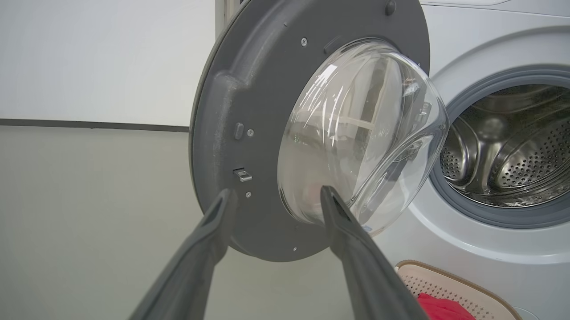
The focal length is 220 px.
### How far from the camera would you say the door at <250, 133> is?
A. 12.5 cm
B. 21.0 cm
B.

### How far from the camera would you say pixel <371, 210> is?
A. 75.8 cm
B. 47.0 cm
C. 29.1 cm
C.

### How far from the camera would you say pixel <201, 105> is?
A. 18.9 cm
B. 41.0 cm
A.

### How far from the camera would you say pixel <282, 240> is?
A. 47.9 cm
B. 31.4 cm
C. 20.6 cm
B.

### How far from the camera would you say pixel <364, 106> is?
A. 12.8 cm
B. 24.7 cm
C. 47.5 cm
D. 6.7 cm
B.

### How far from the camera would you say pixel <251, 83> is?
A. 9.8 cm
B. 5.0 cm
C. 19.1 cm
C.

